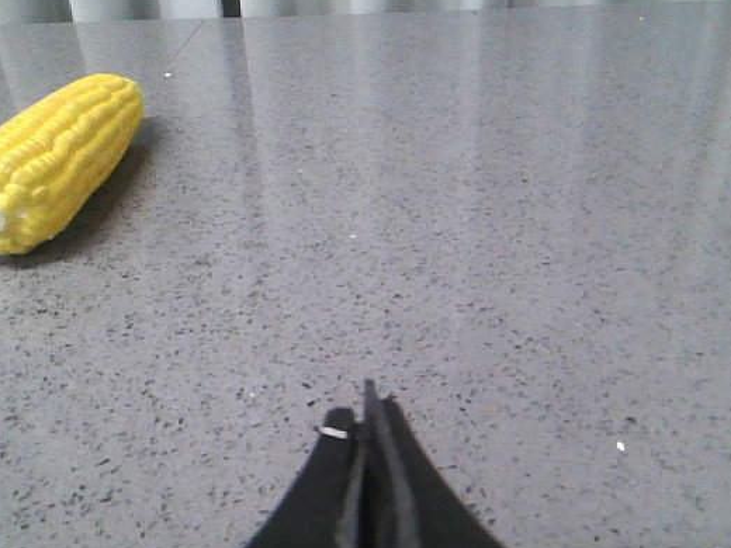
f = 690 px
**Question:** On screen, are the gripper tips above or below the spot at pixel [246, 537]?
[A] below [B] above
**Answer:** [B]

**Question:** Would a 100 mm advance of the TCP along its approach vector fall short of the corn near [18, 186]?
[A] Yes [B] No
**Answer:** [A]

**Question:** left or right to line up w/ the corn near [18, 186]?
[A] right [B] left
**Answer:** [B]

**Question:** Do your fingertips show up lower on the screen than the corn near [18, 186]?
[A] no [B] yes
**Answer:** [B]

